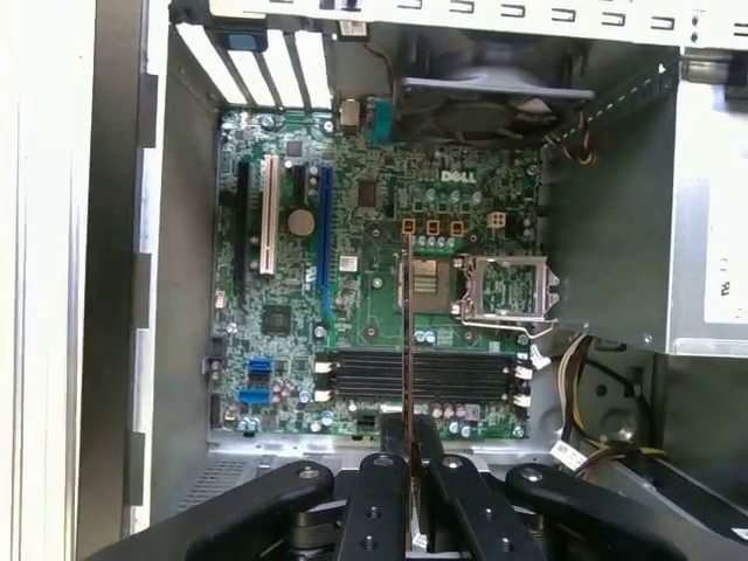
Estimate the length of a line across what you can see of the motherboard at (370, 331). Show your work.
Actual span ~ 22.2 cm
Edge pixels: (364, 436), (381, 145)
Span in the image = sqrt((381 - 364)**2 + (436 - 145)**2) = 291 px
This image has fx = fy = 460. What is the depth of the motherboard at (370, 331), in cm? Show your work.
Depth = focal length * actual span / span in the image = 460 * 22.2 / 291 = 35.1 cm
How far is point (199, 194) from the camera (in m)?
0.317
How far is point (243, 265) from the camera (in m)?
0.337
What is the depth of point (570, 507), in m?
0.094
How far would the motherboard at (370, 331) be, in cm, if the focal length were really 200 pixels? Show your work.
Depth = focal length * actual span / span in the image = 200 * 22.2 / 291 = 15.3 cm
